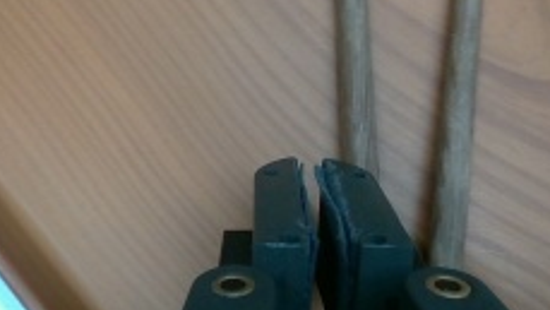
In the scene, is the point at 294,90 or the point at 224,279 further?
the point at 294,90

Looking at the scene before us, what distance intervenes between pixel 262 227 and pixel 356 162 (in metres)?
0.043

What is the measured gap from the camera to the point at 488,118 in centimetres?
12.3

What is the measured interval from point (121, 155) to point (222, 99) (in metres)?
0.026

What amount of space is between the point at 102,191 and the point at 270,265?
0.172ft

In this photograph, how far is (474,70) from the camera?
125 millimetres

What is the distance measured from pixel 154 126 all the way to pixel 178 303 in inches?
1.55

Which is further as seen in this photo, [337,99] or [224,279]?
[337,99]

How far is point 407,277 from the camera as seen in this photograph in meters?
0.073

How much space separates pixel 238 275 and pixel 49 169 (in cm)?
6.1

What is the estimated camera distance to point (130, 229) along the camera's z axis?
0.110 m

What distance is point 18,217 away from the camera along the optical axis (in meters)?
0.109

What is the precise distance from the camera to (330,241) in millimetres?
86

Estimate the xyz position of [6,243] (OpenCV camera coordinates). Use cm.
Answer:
(-5.3, 1.8, 10.1)

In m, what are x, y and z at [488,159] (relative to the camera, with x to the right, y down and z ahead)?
(0.049, 0.001, 0.120)

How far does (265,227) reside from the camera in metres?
0.079

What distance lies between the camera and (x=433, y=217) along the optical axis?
4.54 inches

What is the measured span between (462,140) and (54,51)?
0.096 m

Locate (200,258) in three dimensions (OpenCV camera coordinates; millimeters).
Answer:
(-16, 22, 110)

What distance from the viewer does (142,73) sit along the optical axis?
120 millimetres

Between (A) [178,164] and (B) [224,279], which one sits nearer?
(B) [224,279]
